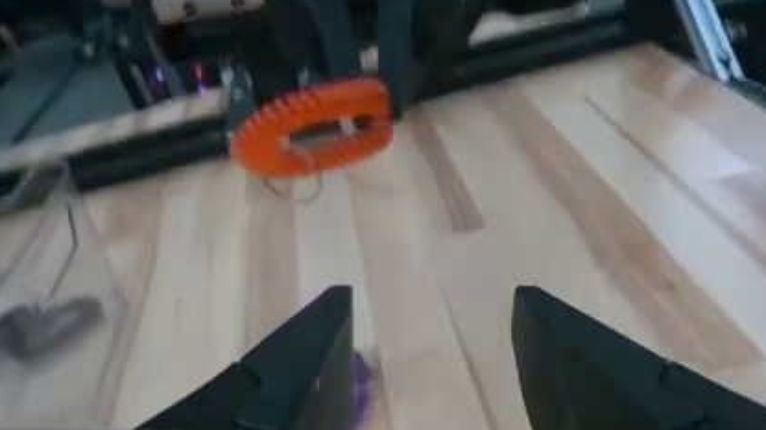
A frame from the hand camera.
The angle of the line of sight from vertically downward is 55°.
